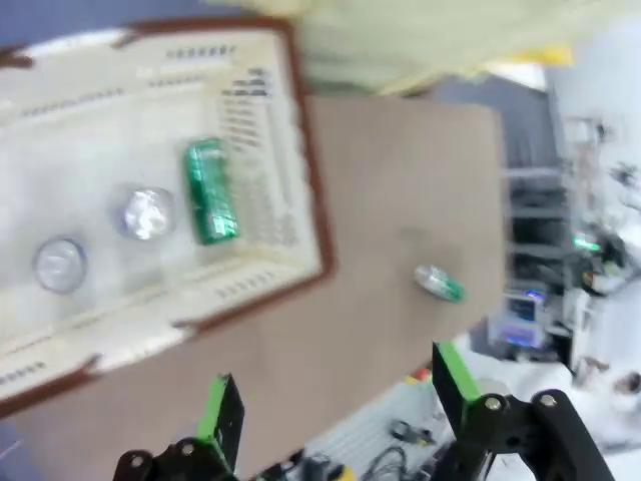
### Judge whether the point at <279, 388> lies more than 40 centimetres away from the camera.
a) Yes
b) No
a

### nearer the camera? the point at <223, 49> or the point at <561, 137>
a) the point at <223, 49>
b) the point at <561, 137>
a

### Check whether the distance from the camera to the point at <536, 182> is below 200 centimetres.
a) No
b) Yes
a

